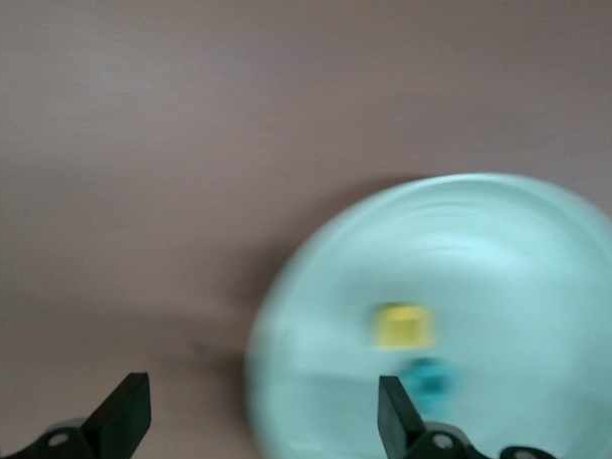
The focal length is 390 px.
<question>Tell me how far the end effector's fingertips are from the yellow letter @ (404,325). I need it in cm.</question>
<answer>Approximately 8.4 cm</answer>
